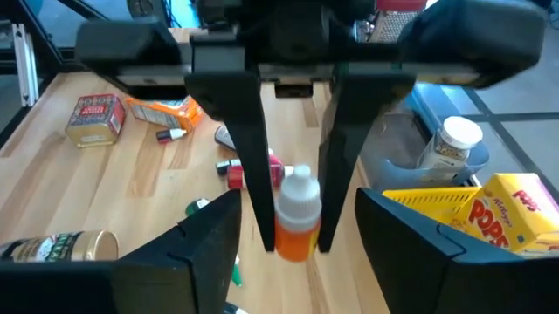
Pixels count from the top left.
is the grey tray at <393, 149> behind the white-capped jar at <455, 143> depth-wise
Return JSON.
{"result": true}
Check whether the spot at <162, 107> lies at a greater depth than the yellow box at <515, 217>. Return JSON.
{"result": true}
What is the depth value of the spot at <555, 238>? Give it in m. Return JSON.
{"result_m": 0.243}
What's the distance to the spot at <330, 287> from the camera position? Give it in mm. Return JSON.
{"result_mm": 333}
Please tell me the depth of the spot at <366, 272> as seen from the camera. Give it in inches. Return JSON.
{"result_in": 13.5}
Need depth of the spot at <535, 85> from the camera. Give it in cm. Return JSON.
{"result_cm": 199.0}
